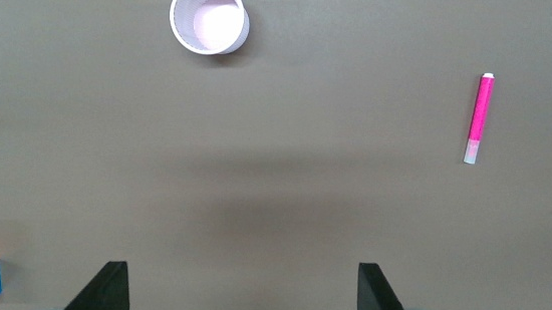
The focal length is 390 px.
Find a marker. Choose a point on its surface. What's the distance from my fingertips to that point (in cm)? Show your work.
Where the fingertips would meet: pixel (244, 271), depth ≈ 16.4 cm
Marker: pixel (485, 87), depth ≈ 53.8 cm
Ahead = object depth − fingertip depth = 53.8 − 16.4 = 37.4 cm
Right of the fingertips ≈ 31.1 cm
Down from the fingertips ≈ -11.4 cm
Total distance = √(ahead² + right² + down²) = √(37.4² + 31.1² + (-11.4)²) = 50.0 cm
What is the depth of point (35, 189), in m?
0.61
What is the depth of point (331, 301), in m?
0.61
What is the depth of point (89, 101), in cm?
58.1
